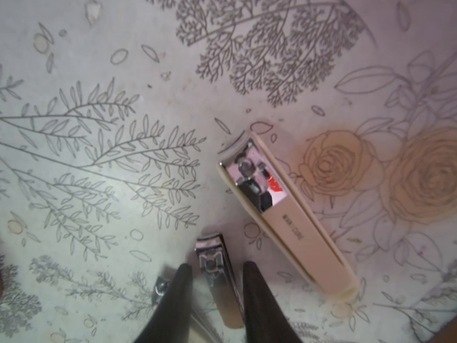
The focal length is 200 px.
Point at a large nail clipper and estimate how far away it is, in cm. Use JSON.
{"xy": [290, 217], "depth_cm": 7.4}
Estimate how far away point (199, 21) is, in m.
0.071
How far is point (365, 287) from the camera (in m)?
0.098
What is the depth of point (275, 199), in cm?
7.1
